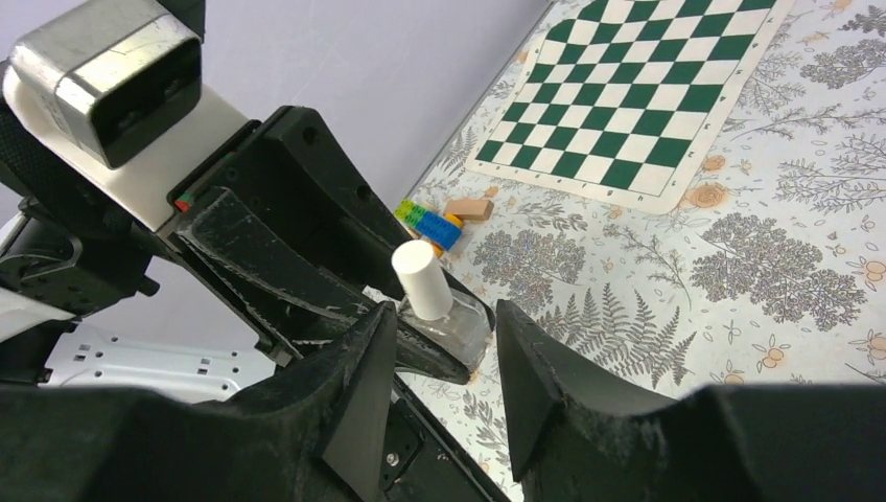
State whether the fingertips appear to the right or left of the floral cloth at (x=721, y=292) in the image.
a: left
b: right
=> a
Relative to the floral cloth at (x=721, y=292), is the bottle at (x=444, y=313) closer to or farther from the camera?
a: closer
b: farther
=> a
Which side of the white cap at (x=414, y=260) are the jaws on in the picture, left or right?
a: right
b: left
=> a
How do I get the bottle at (x=444, y=313) to the location of the white cap at (x=414, y=260)? Answer in camera directions: left/right, up/down, forward/back.
a: left 1 cm, down 2 cm, back 2 cm
b: left 1 cm, up 2 cm, back 2 cm
=> b
